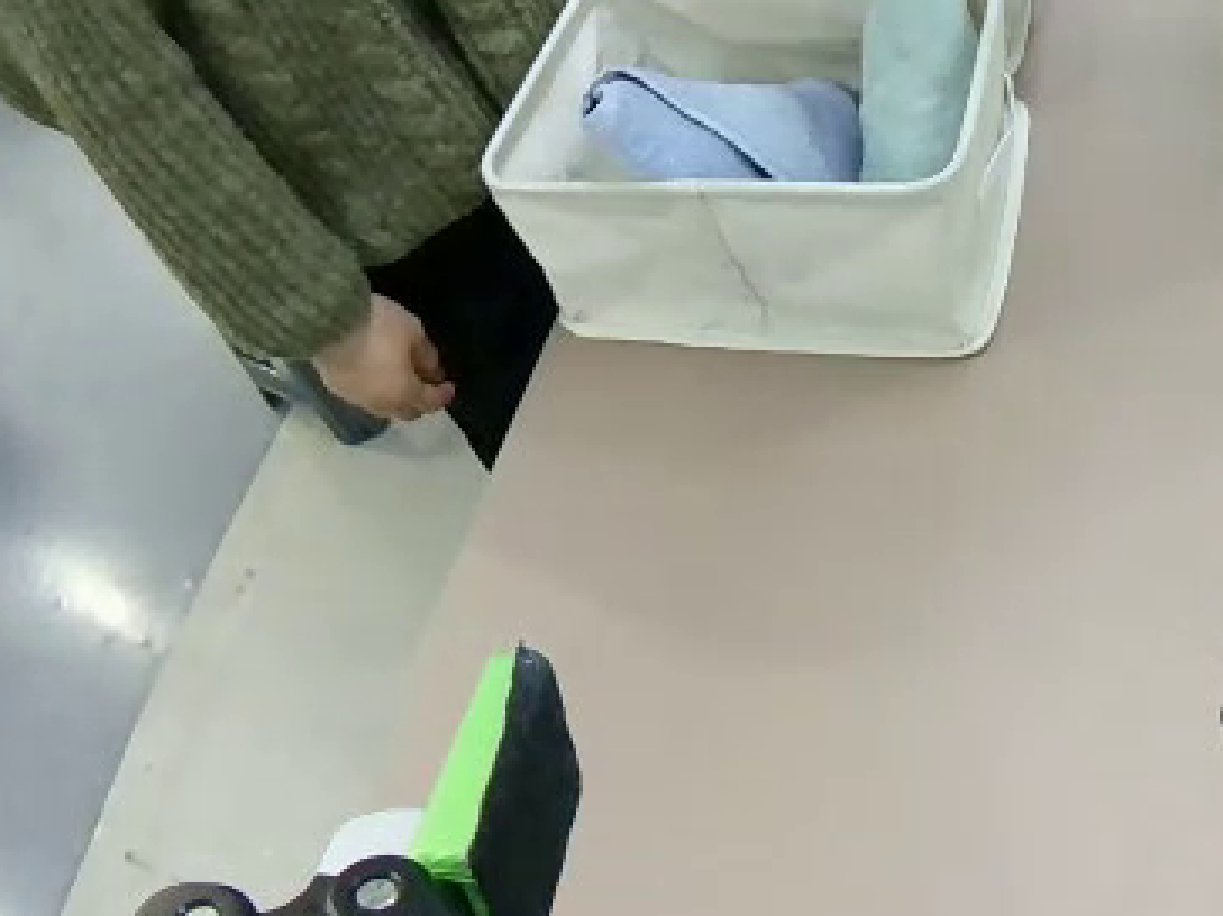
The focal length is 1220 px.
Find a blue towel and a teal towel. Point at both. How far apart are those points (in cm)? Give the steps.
Blue towel: at (672, 126), depth ≈ 64.3 cm
Teal towel: at (918, 38), depth ≈ 67.5 cm
Difference in the image plane ≈ 14.6 cm
Depth difference = 67.5 − 64.3 = 3.2 cm
Distance = √(difference in the image plane² + depth difference²) = √(14.6² + 3.2²) = 14.9 cm
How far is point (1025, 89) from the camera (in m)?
0.825
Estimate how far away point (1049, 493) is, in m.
0.629
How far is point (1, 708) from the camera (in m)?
1.774
